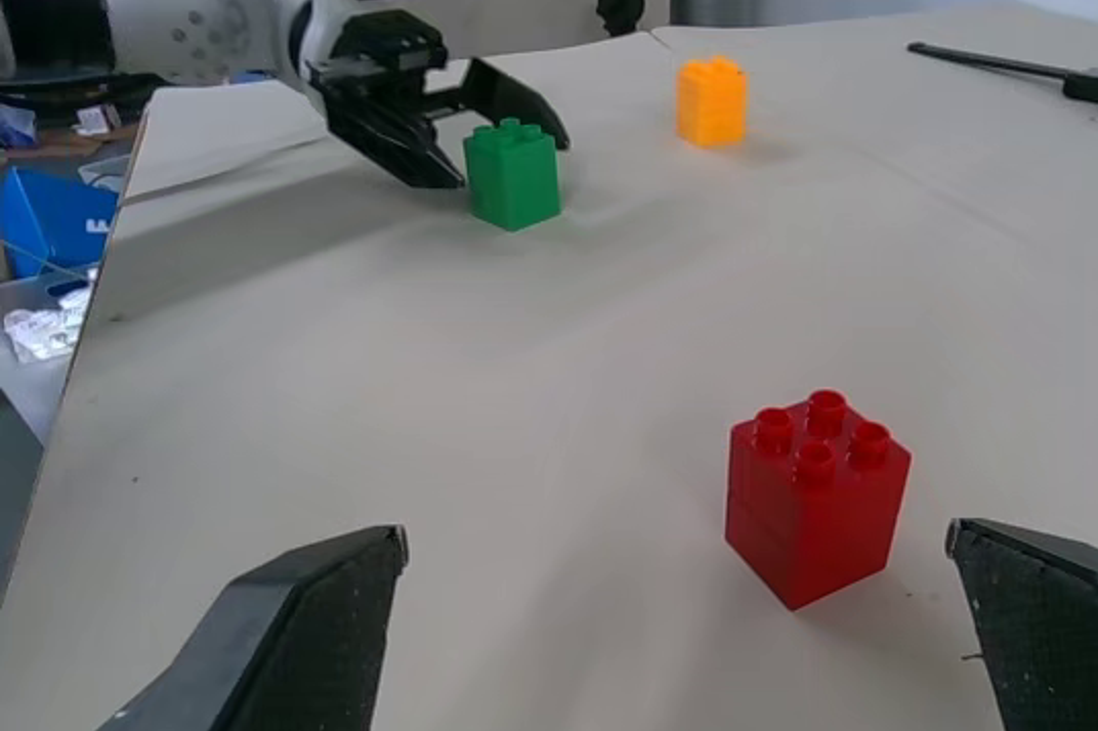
### Which side of the green cube seen at (x=513, y=156) needs a block so the yellow-orange cube seen at (x=711, y=87) can't slide sideways into it, left or right, from the camera's view?
Right

### If you sort the green cube seen at (x=513, y=156) and the yellow-orange cube seen at (x=711, y=87) by x ascending, which is at index 0, the yellow-orange cube seen at (x=711, y=87) or the green cube seen at (x=513, y=156)?
The green cube

